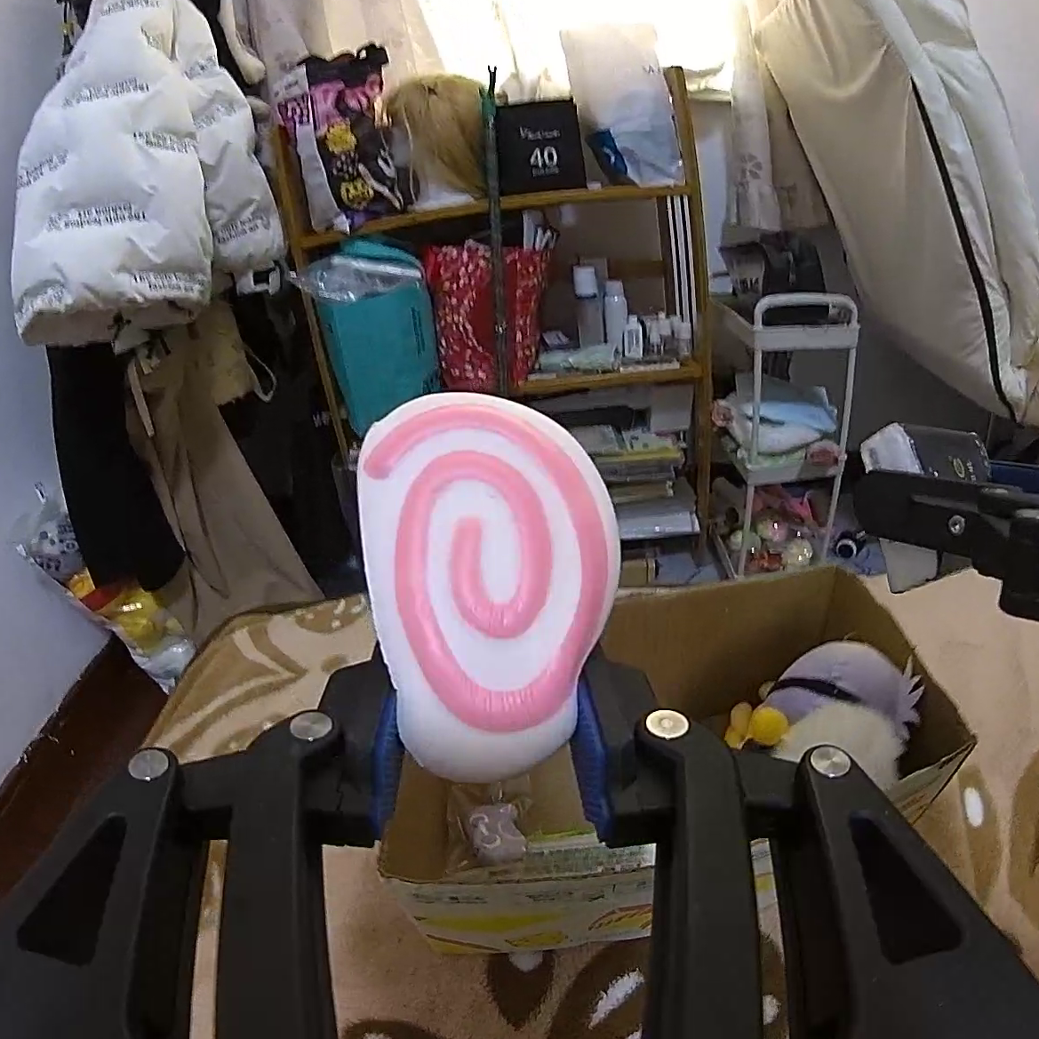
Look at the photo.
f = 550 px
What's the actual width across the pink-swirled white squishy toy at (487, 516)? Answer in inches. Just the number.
1.8

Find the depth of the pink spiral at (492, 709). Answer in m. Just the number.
0.088

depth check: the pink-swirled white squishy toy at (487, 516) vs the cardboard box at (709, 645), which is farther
cardboard box

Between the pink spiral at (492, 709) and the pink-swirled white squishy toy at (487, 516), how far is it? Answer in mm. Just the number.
35

